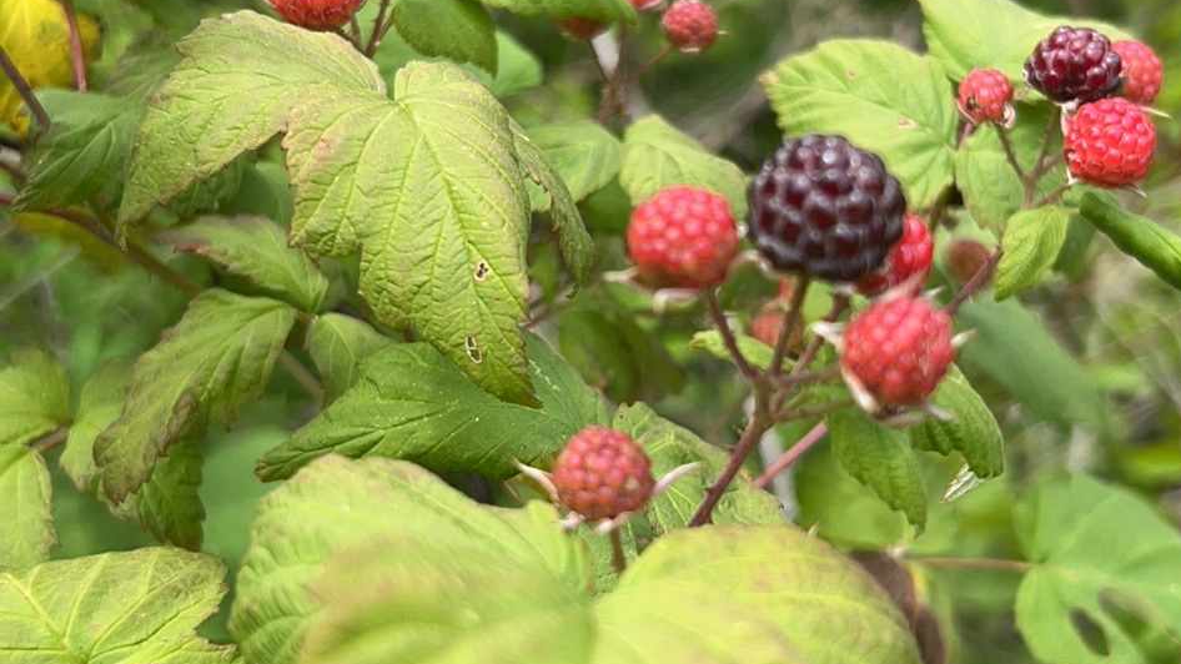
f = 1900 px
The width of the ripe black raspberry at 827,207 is 1.3cm.
